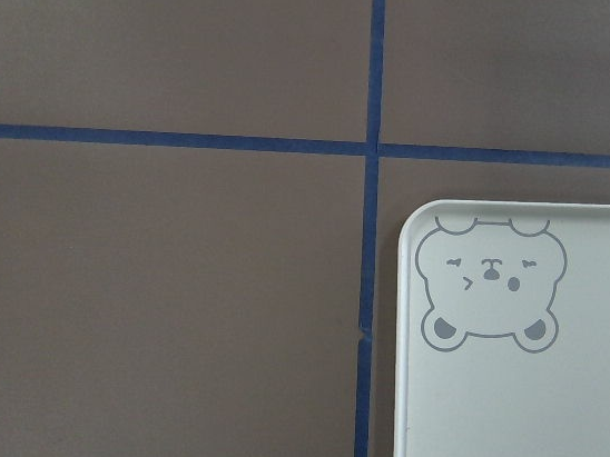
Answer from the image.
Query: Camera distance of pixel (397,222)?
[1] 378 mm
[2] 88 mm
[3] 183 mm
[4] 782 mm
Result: 1
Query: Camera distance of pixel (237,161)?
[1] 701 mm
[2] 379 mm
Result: 2
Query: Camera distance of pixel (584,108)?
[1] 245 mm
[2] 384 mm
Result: 2
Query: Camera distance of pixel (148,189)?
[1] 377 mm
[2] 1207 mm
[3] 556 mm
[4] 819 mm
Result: 1
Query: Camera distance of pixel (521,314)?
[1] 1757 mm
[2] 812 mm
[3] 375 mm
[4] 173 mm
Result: 3
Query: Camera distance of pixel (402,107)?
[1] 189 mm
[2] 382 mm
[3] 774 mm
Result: 2
